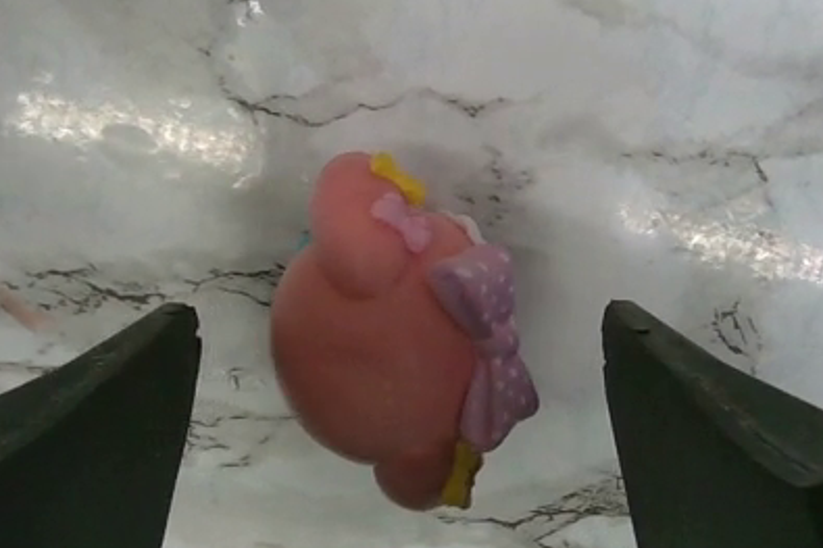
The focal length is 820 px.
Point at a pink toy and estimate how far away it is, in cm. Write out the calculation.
Position in the image: (394, 336)
Edges: (298, 254), (513, 425)
Size in pixels = sqrt((513 - 298)^2 + (425 - 254)^2) = 275 px
Physical size ≈ 4.2 cm
Distance from the camera = focal length * physical size / size in pixels = 820 * 4.2 / 275 = 12.5 cm
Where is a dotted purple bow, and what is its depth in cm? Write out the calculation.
Position in the image: (474, 284)
Edges: (466, 249), (504, 437)
Size in pixels = sqrt((504 - 466)^2 + (437 - 249)^2) = 192 px
Physical size ≈ 2.9 cm
Distance from the camera = focal length * physical size / size in pixels = 820 * 2.9 / 192 = 12.4 cm
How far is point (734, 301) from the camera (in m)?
0.175
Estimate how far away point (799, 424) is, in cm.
8.9
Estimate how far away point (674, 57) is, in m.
0.159
